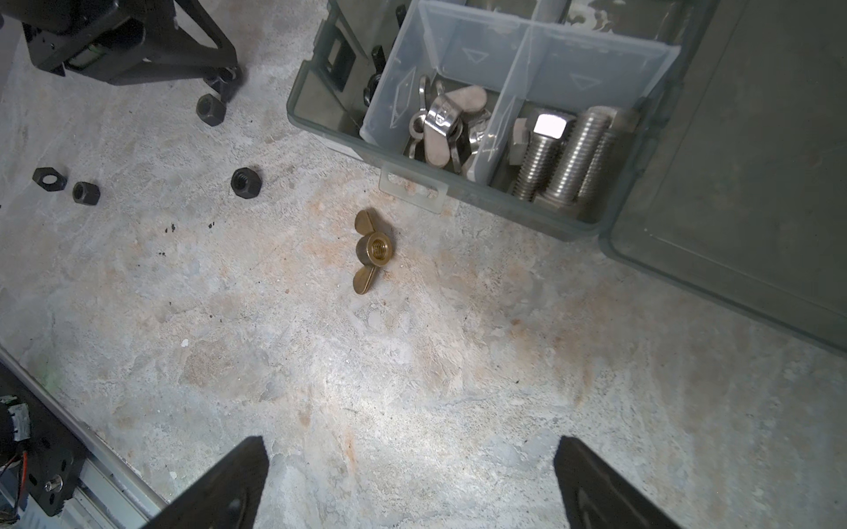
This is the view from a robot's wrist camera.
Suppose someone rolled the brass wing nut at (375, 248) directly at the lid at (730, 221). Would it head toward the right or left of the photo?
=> right
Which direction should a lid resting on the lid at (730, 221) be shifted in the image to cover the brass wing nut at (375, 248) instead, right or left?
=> left
